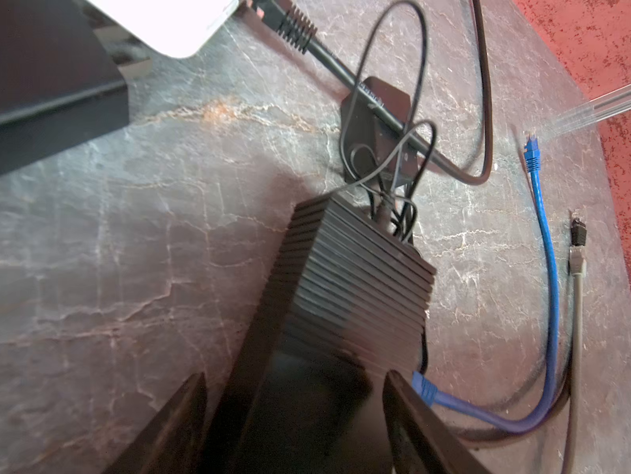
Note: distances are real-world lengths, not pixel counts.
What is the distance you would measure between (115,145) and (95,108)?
0.019m

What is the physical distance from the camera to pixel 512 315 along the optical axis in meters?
0.248

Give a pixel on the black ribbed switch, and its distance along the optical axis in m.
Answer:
(362,279), 0.104 m

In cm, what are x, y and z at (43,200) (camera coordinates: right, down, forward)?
(-8.7, -1.1, 7.8)

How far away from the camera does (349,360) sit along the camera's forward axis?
9.7 centimetres

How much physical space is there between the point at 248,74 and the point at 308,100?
3.6 cm

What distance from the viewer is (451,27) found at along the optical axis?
0.904 ft

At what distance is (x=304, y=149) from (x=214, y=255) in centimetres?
7.1

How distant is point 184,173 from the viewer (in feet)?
0.344

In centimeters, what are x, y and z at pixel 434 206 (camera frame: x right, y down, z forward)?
(8.6, -2.1, 20.5)

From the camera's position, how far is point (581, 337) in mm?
326

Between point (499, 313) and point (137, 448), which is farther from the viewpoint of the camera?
point (499, 313)

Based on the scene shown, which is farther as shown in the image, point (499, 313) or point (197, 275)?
point (499, 313)

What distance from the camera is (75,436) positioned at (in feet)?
0.246

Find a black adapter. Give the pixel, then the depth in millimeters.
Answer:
(376,123), 143 millimeters

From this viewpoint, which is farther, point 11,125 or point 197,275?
point 197,275

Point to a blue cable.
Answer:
(425, 387)

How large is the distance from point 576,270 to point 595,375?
0.370ft

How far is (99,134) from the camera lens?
0.286ft

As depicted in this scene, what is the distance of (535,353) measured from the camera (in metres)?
0.261
